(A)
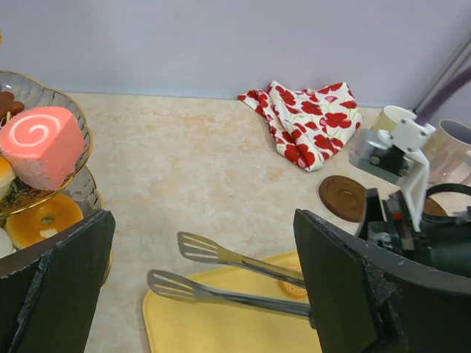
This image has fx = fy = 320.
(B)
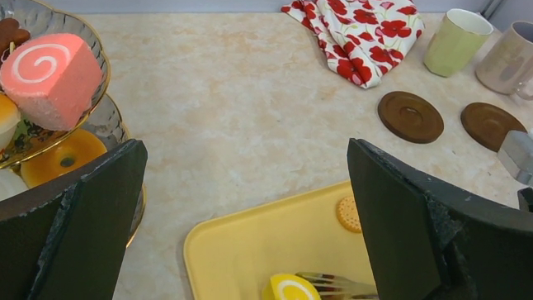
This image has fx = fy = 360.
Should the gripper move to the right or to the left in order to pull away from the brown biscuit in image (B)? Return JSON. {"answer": "right"}
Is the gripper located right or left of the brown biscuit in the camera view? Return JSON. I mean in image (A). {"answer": "right"}
